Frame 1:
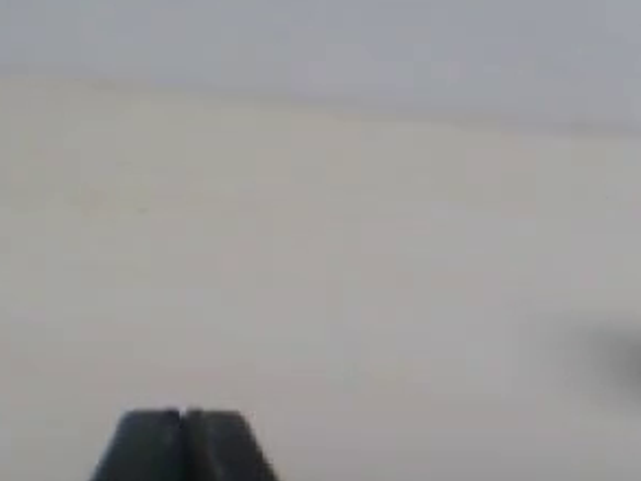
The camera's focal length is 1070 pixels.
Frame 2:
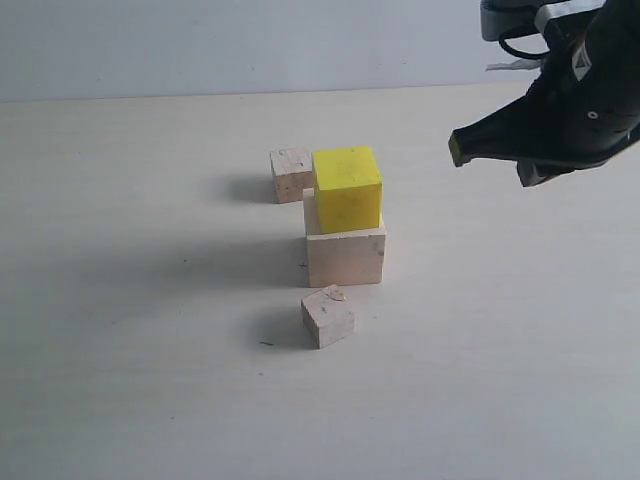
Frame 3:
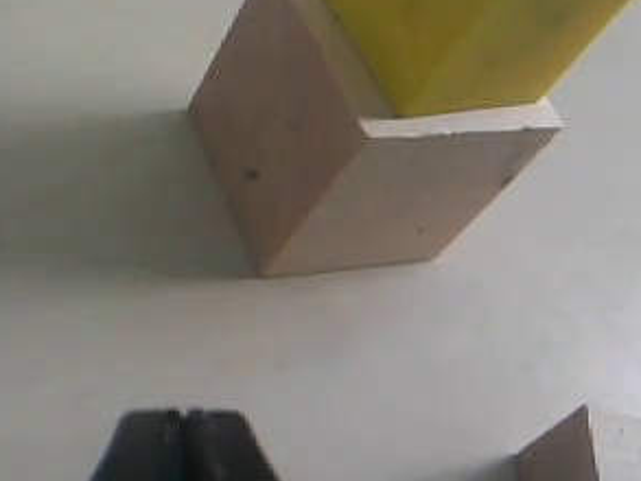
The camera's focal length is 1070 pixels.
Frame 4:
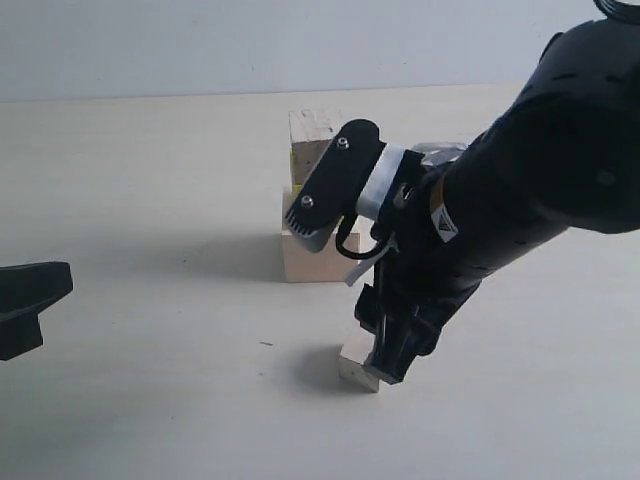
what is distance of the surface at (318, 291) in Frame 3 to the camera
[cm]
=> 38.1
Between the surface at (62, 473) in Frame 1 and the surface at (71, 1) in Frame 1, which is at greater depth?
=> surface at (71, 1) in Frame 1
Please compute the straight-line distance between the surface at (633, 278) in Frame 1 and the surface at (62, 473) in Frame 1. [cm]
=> 31.7
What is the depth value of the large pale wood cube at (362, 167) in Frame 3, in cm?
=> 33.2
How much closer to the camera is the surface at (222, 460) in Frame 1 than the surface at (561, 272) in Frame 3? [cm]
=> 34.4
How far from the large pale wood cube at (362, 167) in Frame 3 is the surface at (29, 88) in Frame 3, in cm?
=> 12.8
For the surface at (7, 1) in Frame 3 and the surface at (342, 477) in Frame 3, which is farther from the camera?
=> surface at (7, 1) in Frame 3
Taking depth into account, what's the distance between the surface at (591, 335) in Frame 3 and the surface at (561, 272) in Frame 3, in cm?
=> 2.9
